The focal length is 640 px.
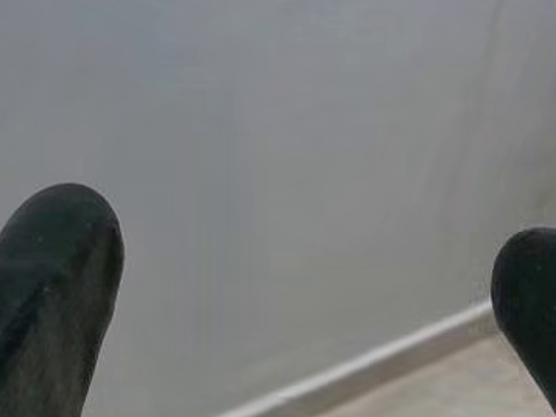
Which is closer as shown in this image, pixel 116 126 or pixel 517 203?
pixel 116 126

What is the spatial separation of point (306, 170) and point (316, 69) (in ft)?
0.358

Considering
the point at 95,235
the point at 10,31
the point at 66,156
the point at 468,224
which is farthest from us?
the point at 468,224

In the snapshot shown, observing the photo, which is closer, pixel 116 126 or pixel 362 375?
pixel 116 126

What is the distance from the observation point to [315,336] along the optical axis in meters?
0.842

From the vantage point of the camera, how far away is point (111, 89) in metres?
0.469

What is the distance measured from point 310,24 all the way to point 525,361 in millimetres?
454

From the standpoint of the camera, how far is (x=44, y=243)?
0.264 ft

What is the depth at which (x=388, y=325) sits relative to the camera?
0.916 metres

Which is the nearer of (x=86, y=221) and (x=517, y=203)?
(x=86, y=221)

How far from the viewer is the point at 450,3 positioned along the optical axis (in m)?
0.576

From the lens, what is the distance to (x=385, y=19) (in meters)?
0.551

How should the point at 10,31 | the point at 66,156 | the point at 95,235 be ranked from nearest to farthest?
the point at 95,235 → the point at 10,31 → the point at 66,156

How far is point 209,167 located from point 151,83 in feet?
0.340

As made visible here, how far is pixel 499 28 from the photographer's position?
24.71 inches

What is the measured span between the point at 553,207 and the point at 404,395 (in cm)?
36.1

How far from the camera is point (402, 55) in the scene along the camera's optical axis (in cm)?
58.7

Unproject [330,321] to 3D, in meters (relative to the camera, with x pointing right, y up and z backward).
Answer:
(0.068, -0.149, -0.835)

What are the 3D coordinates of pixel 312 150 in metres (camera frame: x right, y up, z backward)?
(0.032, 0.056, -0.607)

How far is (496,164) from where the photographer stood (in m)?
0.791

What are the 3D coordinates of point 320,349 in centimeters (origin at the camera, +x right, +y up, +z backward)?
(5.6, -19.3, -86.9)

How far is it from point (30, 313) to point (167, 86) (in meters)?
0.441

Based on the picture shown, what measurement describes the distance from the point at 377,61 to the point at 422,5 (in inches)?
2.44
